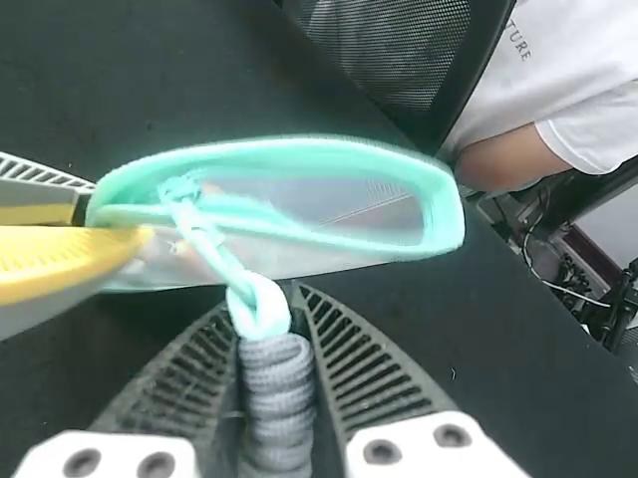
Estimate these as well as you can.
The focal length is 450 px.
Could you estimate how far the spot at pixel x=99, y=267 is from the camera? Use a full sentence.
Answer:
The z-distance from the camera to the spot at pixel x=99, y=267 is 131 millimetres.
Find the distance between the spot at pixel x=34, y=350 and the camera. Use a full sentence.
Answer:
The camera is separated from the spot at pixel x=34, y=350 by 272 millimetres.
Guess how far the spot at pixel x=493, y=262 is from the lens. Use a full sentence.
Answer:
The camera sees the spot at pixel x=493, y=262 at a depth of 469 millimetres.
Work out how far the spot at pixel x=397, y=142 is from the camera's viewpoint. Use a full sentence.
Answer:
Relative to the camera, the spot at pixel x=397, y=142 sits at a depth of 507 millimetres.
Out of the spot at pixel x=482, y=386 and the spot at pixel x=387, y=364, which is closer in? Use a full sentence.
Answer:
Comparing the spot at pixel x=482, y=386 with the spot at pixel x=387, y=364, the nearer to the camera is the spot at pixel x=387, y=364.
